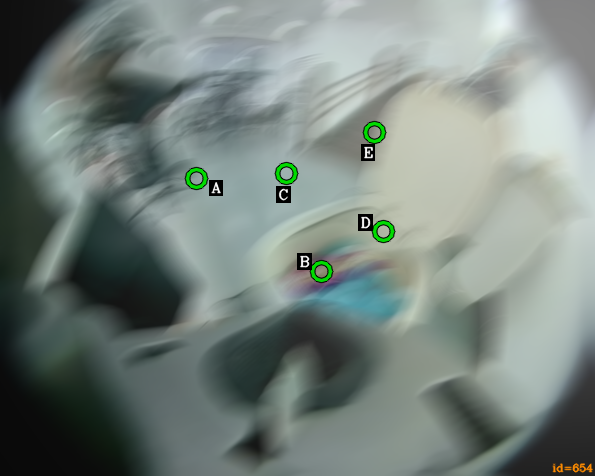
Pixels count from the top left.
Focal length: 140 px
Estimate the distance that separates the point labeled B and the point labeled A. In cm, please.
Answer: 176.5 centimeters
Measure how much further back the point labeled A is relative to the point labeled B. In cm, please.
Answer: 106.4 centimeters
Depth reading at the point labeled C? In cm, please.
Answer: 144.9 centimeters
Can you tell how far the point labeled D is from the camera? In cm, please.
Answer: 28.0 centimeters
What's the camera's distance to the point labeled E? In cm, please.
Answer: 185.2 centimeters
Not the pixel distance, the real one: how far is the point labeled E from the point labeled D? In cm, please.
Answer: 254.2 centimeters
